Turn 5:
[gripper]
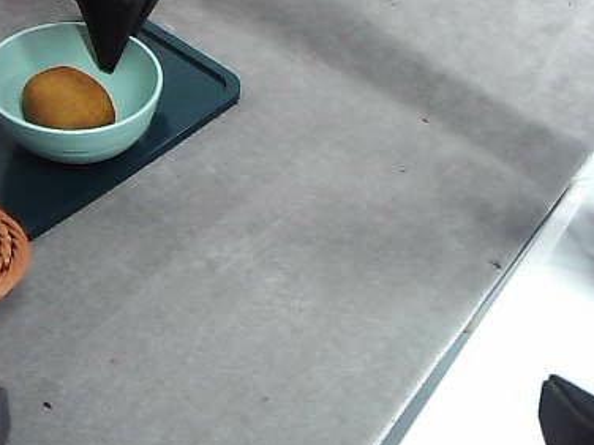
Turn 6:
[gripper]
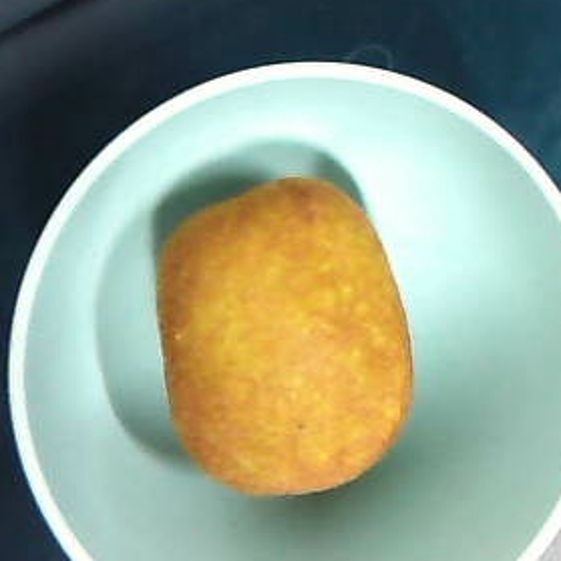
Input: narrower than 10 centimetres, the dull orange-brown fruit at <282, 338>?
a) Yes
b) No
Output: a) Yes
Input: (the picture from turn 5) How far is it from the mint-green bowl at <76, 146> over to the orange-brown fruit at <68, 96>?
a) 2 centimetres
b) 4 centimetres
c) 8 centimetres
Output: b) 4 centimetres
